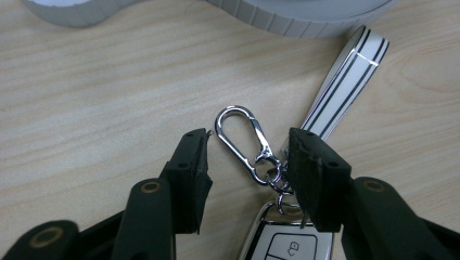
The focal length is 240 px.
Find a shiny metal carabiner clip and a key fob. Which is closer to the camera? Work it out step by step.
Shiny metal carabiner clip: pixel (232, 111), depth ≈ 12.6 cm
Key fob: pixel (278, 241), depth ≈ 10.6 cm
Compare the depths: 10.6 < 12.6
Closer to the camera: key fob
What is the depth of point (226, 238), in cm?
11.8
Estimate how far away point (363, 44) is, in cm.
12.1
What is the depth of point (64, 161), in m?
0.115
